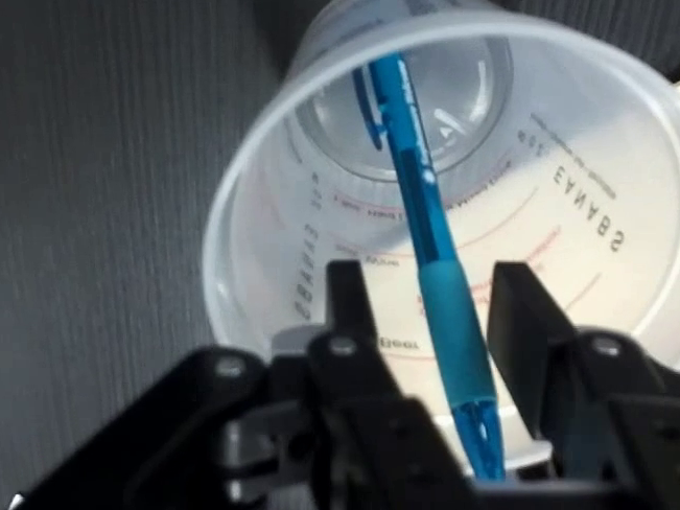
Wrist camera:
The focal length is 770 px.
1. Can you see the dark table? Reply YES or NO.
YES
2. Is it the point at x=274, y=450 or the point at x=301, y=175 that's farther from the camera?
The point at x=301, y=175
3. From where the camera stands, is the pen at pixel x=446, y=308 or the point at x=196, y=77 closer? It may not be in the frame, in which case answer "absent".
The pen at pixel x=446, y=308
